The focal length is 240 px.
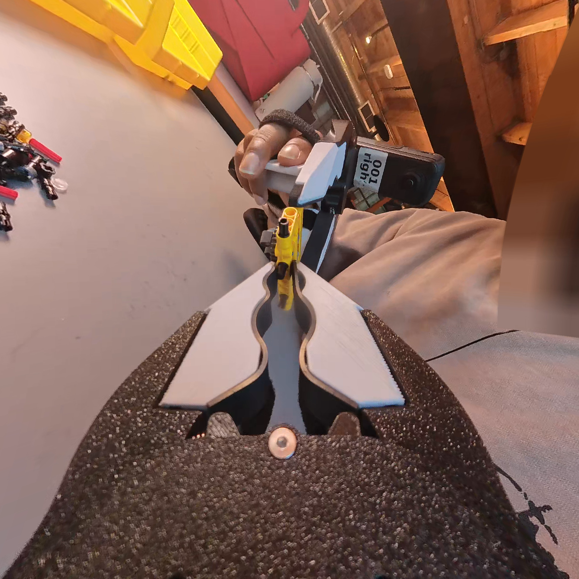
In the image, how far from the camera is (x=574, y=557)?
0.487 feet

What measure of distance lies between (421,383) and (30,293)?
0.168 m

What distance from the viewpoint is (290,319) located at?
34.1cm

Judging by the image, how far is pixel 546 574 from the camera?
0.130 feet

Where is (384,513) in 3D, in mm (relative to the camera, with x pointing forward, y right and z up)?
(43, 17, -39)

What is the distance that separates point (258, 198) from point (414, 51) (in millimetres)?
4454

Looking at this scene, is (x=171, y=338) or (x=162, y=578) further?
(x=171, y=338)

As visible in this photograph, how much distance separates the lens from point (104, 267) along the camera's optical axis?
0.500ft

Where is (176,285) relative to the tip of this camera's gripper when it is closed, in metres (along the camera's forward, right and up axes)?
(0.042, -0.091, -0.011)

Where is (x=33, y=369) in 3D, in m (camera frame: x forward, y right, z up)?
(0.102, -0.107, -0.034)

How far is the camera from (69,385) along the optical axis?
108mm

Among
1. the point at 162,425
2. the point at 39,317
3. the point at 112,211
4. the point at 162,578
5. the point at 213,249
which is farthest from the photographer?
the point at 213,249

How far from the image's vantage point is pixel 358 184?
0.870 ft

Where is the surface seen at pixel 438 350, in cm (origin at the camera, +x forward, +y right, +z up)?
(24.1, 14.7, -6.1)

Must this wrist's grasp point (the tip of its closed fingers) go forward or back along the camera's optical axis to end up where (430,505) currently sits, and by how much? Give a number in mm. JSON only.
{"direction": "back", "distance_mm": 109}

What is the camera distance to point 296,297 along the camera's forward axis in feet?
0.377

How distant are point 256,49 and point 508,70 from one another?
403.8 centimetres

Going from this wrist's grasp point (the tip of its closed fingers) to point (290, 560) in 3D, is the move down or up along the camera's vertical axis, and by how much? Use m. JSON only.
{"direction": "down", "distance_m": 0.057}

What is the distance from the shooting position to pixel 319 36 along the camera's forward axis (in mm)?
4981

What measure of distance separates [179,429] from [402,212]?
0.436 meters

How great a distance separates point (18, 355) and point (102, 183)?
14.4 cm

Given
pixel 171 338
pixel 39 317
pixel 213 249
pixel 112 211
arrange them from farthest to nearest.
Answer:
1. pixel 213 249
2. pixel 112 211
3. pixel 39 317
4. pixel 171 338

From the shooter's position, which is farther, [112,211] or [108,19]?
[108,19]

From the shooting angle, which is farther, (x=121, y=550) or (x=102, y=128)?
(x=102, y=128)

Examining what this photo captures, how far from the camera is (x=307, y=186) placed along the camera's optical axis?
0.137m

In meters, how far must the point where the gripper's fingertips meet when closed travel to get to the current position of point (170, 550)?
0.128

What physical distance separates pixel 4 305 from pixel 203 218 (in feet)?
0.674
